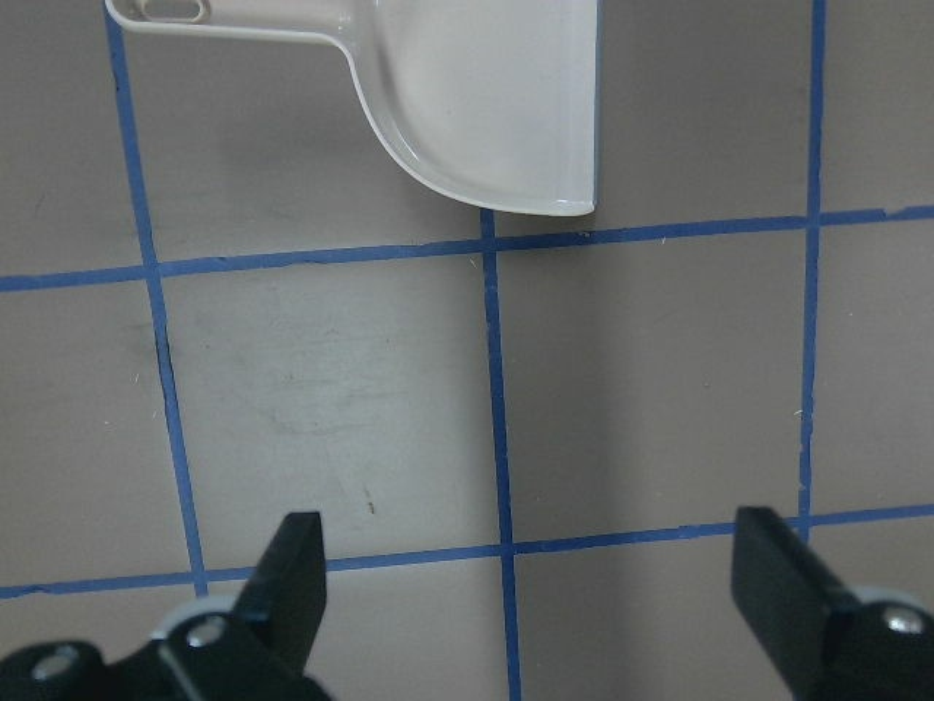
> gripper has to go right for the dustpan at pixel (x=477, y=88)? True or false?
false
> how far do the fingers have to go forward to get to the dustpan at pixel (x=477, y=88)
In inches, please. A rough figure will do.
roughly 13 in
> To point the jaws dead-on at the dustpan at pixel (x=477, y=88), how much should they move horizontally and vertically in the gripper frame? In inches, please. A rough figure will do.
1 in left, 6 in up
